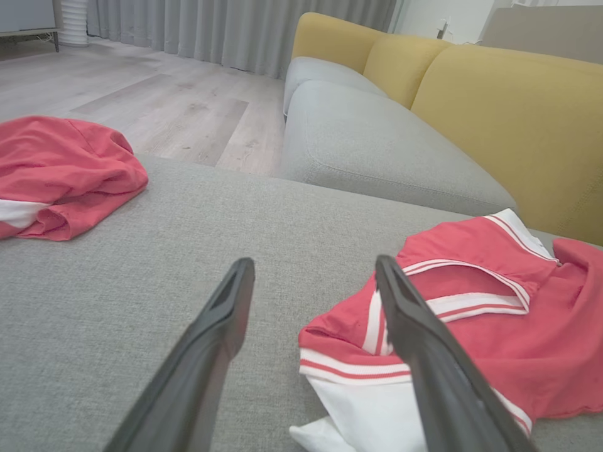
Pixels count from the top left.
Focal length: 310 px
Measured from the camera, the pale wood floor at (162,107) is 1779 mm away.
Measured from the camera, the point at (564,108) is 705 mm away.
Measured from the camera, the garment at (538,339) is 229 mm away.
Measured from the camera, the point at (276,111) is 2252 mm away.
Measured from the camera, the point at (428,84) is 1452 mm away.
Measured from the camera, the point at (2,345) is 172 mm away.
